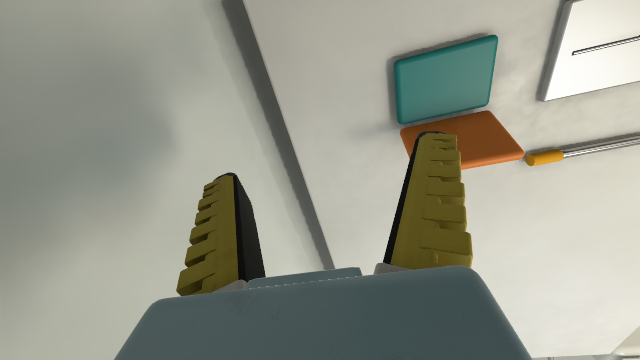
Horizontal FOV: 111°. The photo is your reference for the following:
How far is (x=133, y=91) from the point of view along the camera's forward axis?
17.7 cm

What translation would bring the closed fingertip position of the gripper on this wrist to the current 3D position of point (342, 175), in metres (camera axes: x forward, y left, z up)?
(0.311, -0.042, 0.005)

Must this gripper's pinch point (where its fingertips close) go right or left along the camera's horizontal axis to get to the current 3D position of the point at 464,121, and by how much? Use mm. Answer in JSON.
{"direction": "right", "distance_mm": 220}

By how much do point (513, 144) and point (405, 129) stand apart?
142mm

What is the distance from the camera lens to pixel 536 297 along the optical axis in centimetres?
65.6

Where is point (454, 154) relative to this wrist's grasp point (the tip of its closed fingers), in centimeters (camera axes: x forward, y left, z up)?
(-4.4, -5.4, 0.7)

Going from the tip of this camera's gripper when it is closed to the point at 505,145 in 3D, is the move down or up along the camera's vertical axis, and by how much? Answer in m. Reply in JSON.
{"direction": "up", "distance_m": 0.043}

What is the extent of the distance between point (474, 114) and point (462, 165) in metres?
0.104

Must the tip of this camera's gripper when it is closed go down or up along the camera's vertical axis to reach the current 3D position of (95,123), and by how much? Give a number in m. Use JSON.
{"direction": "up", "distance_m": 0.033}

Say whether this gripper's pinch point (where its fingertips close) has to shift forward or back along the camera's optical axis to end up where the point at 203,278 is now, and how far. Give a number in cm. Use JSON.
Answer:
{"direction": "back", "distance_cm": 6.7}

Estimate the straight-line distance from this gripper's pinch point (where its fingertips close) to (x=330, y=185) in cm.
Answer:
32.6

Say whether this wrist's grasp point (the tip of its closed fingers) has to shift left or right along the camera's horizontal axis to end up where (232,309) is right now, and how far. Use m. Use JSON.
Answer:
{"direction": "left", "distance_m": 0.023}

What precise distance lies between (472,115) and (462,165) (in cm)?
10.1

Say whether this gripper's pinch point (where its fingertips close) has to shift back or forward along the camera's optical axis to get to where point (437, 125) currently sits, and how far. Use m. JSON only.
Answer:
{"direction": "forward", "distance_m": 0.215}

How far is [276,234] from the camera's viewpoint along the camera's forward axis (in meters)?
0.398

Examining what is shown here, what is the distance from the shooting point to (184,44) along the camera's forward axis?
9.77 inches

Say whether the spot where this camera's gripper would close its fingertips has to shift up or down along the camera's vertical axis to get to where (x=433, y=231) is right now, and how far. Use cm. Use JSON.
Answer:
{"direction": "down", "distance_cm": 1.9}

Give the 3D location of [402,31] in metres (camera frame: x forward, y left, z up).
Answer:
(0.317, -0.116, 0.209)

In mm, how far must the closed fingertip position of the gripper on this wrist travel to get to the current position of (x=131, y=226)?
140

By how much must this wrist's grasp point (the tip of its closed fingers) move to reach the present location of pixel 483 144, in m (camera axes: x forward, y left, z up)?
(0.174, -0.226, 0.046)
